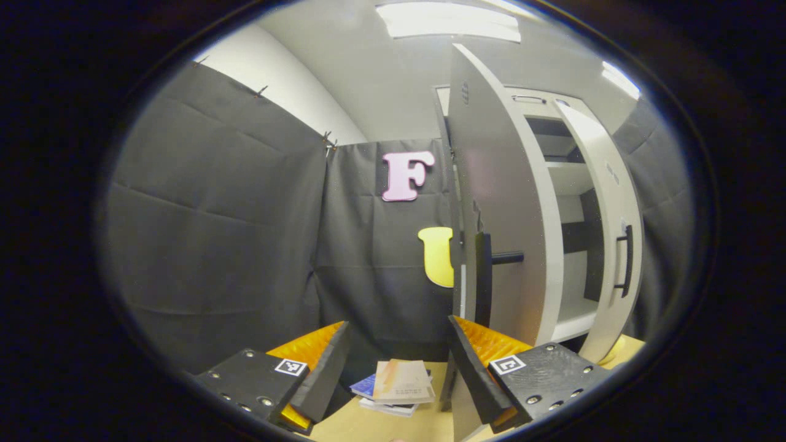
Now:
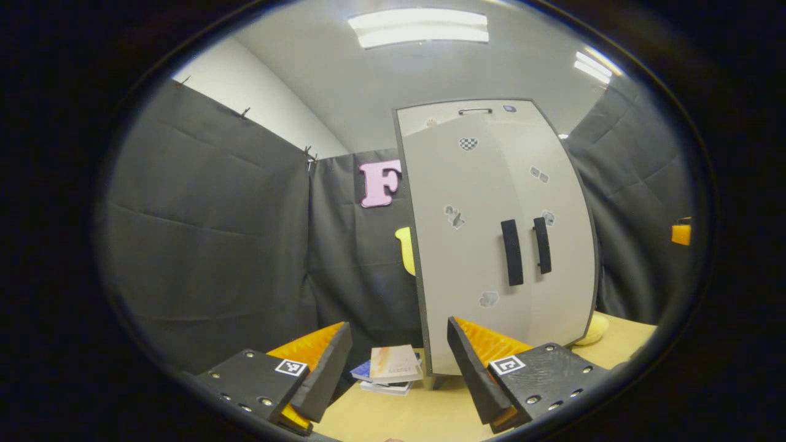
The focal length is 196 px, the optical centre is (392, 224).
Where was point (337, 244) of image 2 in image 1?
[351, 240]
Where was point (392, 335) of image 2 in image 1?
[402, 347]
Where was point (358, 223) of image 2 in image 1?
[377, 217]
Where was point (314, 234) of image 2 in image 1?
[325, 227]
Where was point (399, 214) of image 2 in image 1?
[424, 212]
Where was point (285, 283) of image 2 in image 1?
[286, 281]
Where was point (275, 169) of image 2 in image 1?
[288, 151]
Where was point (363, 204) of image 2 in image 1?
[384, 197]
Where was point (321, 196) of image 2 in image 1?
[338, 184]
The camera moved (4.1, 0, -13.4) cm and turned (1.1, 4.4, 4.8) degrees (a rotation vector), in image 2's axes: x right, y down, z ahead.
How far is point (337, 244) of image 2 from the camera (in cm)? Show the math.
Same point in image 1: (351, 240)
Lens distortion: small
Without the rotation = (351, 240) rotated by (-1.1, -4.4, -4.8) degrees = (337, 248)
Disparity in y = 248 − 244 = 4 px, too small to triangulate
Estimated depth ≈ 102.3 cm
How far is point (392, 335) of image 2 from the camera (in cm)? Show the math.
Same point in image 1: (402, 347)
Lens distortion: too large to triangulate
Estimated depth ≈ 90.4 cm
